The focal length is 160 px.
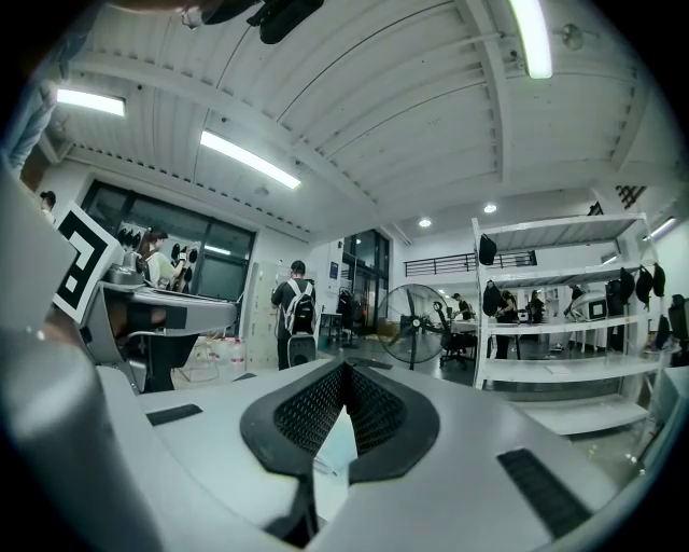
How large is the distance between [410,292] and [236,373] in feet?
8.445

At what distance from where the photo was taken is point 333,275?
171.86 inches

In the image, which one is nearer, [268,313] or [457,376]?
[457,376]

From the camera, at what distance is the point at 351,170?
1905mm

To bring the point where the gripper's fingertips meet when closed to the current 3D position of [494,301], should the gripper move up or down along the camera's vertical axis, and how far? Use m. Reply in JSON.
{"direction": "down", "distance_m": 0.111}

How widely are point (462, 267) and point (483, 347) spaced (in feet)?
21.176

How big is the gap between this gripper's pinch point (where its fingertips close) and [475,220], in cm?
173.4

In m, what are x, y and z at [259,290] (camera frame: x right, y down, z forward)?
(-1.410, 0.180, 2.490)

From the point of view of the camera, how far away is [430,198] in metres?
2.086

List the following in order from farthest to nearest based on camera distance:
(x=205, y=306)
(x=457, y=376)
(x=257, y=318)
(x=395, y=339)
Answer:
(x=257, y=318) → (x=457, y=376) → (x=395, y=339) → (x=205, y=306)

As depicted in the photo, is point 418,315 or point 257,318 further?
point 257,318

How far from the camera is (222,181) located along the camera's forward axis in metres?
2.000

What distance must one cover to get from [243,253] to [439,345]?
11.779 feet

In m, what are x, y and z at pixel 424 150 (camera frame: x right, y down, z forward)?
(0.893, -1.462, 1.447)

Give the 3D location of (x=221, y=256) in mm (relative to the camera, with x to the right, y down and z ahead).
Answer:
(-2369, -449, 2639)

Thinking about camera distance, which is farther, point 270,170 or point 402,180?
point 402,180

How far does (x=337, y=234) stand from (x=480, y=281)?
2.713 metres

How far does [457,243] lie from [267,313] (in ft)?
24.649

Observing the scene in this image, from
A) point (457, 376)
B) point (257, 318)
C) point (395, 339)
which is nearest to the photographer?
point (395, 339)

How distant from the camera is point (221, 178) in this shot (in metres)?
1.933

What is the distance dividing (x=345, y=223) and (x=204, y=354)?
3313 mm

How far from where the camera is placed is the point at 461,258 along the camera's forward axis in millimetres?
6083

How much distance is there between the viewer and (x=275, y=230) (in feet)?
10.513

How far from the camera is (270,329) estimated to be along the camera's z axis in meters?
2.555

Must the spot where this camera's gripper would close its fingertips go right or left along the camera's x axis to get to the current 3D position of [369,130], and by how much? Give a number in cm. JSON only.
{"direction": "right", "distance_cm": 25.4}

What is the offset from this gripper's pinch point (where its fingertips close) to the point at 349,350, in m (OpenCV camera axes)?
(0.083, 1.459, 3.179)

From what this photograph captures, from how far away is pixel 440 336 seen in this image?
142.2 cm
